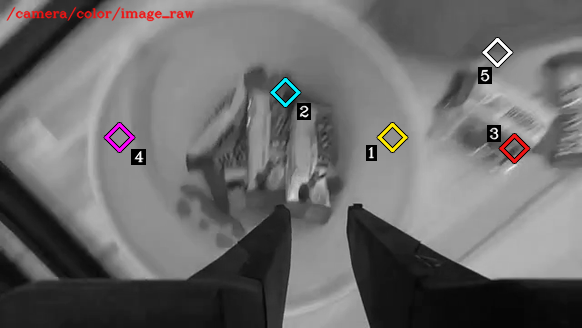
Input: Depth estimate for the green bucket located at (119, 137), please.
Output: about 142 mm
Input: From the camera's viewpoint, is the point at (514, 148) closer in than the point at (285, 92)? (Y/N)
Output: N
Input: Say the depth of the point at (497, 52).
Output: about 192 mm
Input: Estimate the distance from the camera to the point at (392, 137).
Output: about 144 mm
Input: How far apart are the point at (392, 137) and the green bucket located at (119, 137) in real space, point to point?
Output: about 133 mm
